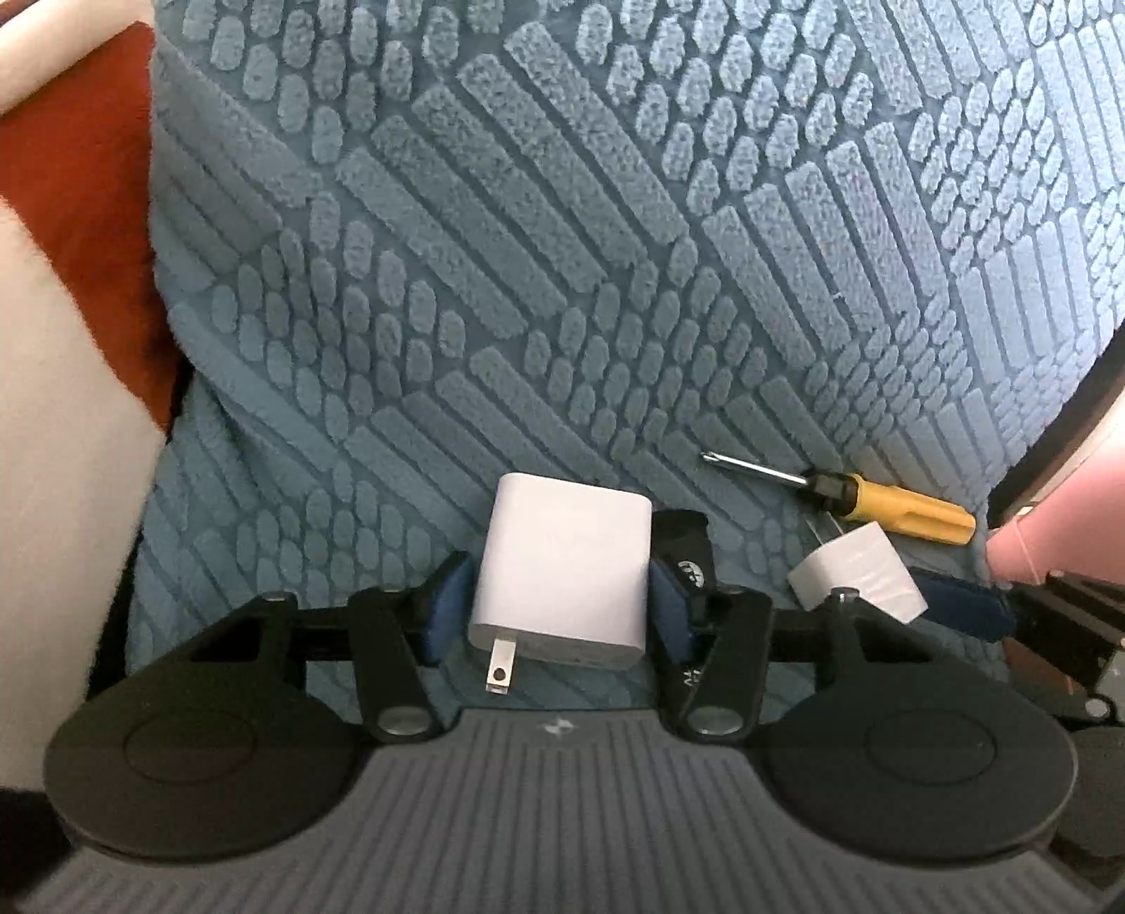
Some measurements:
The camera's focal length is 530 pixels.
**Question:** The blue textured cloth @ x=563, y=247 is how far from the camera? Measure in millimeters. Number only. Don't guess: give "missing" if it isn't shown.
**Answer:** 106

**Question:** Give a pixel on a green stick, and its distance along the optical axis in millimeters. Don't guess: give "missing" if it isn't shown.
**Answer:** missing

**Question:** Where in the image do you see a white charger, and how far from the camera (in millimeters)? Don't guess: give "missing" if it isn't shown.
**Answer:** x=563, y=584, 134 millimetres

